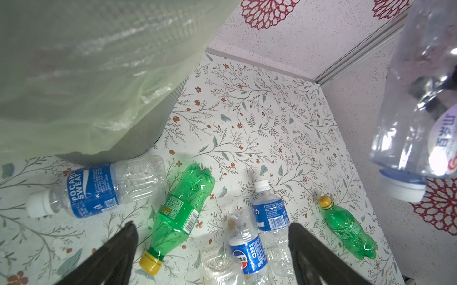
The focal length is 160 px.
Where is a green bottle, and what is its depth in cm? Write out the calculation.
Position in the image: (176, 216)
Opposite edges: (158, 210), (192, 228)
Apparent span = sqrt((192 - 158)^2 + (228 - 210)^2) = 38 px
Real span ≈ 5.6 cm
Distance = focal length * real span / apparent span = 160 * 5.6 / 38 = 23.6 cm
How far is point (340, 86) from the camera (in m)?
0.667
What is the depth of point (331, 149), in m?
0.549
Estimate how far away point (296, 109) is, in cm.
55.3
